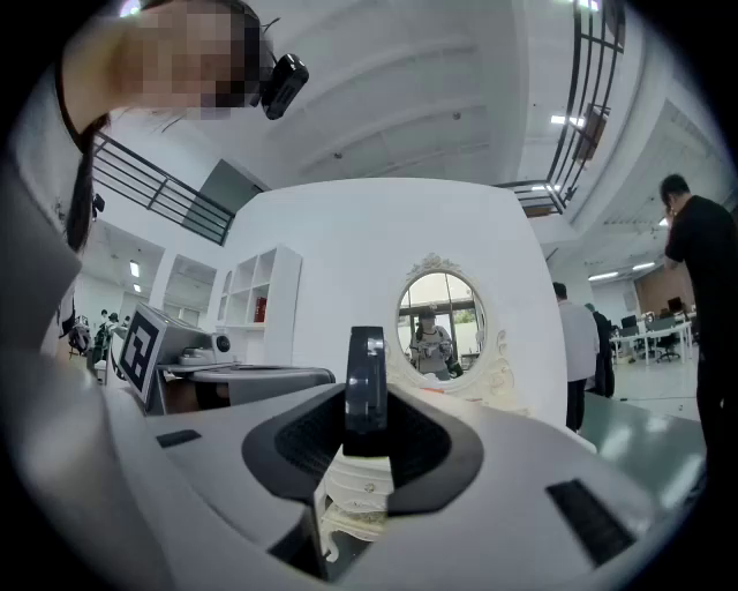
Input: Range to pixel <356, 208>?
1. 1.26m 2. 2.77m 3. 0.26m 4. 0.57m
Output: 1
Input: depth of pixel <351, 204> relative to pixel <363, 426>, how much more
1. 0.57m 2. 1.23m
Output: 2
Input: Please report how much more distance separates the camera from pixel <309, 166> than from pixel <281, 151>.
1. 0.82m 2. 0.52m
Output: 2
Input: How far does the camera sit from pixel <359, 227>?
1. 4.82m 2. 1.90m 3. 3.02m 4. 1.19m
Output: 4
